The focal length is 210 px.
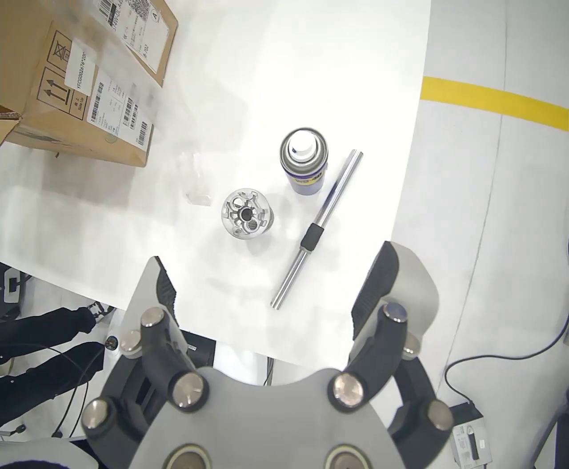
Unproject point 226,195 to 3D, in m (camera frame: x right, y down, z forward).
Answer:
(-0.077, -0.057, 0.309)

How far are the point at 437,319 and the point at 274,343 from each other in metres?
0.83

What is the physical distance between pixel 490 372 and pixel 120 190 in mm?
1305

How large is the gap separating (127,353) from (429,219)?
99.8cm

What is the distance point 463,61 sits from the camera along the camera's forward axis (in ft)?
2.60

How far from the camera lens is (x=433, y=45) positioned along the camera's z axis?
0.81 m

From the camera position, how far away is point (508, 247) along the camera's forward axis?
0.78 meters

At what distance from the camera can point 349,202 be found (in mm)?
279

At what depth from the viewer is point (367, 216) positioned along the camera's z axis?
275 millimetres

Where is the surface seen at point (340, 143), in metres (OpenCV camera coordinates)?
(0.080, -0.121, 0.278)

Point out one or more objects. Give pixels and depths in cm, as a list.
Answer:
- metal rod [320,221]: 28.1 cm
- spray can [305,163]: 18.9 cm

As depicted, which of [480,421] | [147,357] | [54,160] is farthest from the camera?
[480,421]

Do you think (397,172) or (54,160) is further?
(54,160)

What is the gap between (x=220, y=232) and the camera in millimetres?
313

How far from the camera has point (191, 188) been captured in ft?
1.04

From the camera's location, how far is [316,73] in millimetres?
279

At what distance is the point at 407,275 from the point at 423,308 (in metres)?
0.01

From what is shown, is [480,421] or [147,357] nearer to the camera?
[147,357]
